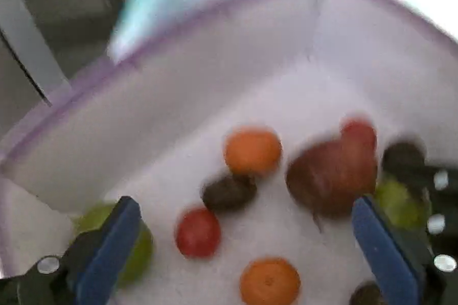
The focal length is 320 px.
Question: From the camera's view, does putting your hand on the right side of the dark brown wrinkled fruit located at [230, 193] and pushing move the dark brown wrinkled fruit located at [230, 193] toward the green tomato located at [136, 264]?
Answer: Yes.

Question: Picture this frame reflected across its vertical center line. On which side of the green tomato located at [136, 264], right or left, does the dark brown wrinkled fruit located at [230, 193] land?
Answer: Left.

